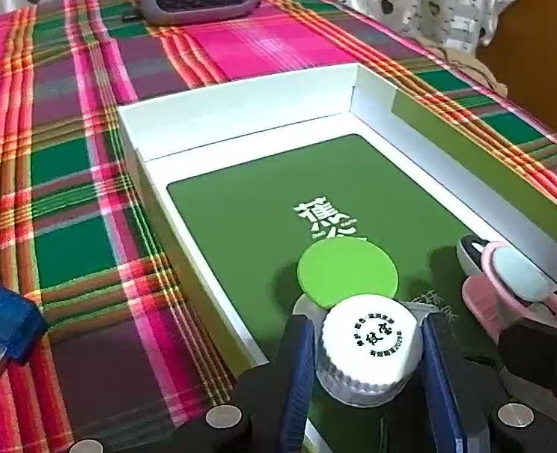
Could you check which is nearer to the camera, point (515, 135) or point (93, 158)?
Point (93, 158)
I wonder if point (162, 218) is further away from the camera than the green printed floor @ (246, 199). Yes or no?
No
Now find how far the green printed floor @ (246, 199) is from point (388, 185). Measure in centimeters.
7 centimeters
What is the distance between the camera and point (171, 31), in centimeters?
39 centimeters
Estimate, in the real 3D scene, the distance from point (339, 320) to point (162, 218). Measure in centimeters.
8 centimeters
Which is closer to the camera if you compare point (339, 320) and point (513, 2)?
Point (339, 320)
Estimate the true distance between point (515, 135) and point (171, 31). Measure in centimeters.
30 centimeters
